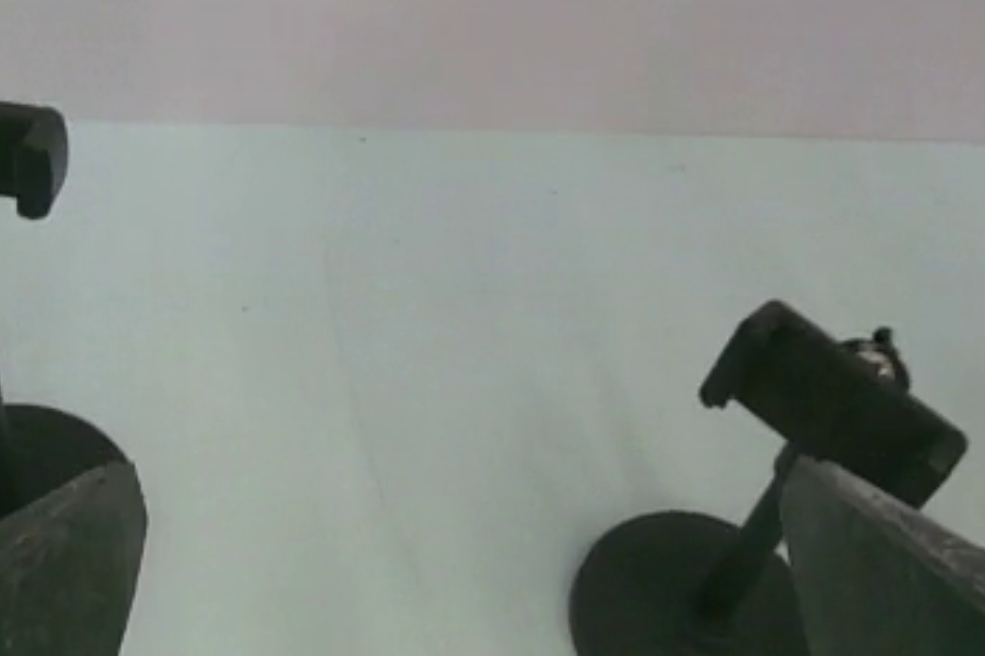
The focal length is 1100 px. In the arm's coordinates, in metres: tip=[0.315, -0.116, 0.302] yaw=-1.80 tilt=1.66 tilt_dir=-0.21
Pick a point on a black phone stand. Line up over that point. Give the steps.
Black phone stand: at (682, 612)
Where the gripper would land: below the picture
Error right in the picture ~ 0.144 m
Error up in the picture ~ 0.152 m
Picture right, in the arm's axes = (cos(yaw), sin(yaw)) = (cos(-1.80), sin(-1.80)) = (-0.227, -0.974)
Picture up, in the arm's axes = (-sin(yaw), cos(yaw)) = (0.974, -0.227)
Move = error right * picture right + error up * picture up = 0.144 * (-0.227, -0.974) + 0.152 * (0.974, -0.227) = (0.115, -0.175) m
Goal = tip + move = (0.315, -0.116) + (0.115, -0.175) = (0.430, -0.291) m
Length of the move = sqrt(0.115**2 + (-0.175)**2) = 0.209 m
Already lined up (within 0.02 m)? 0.209 >= 0.02, so no
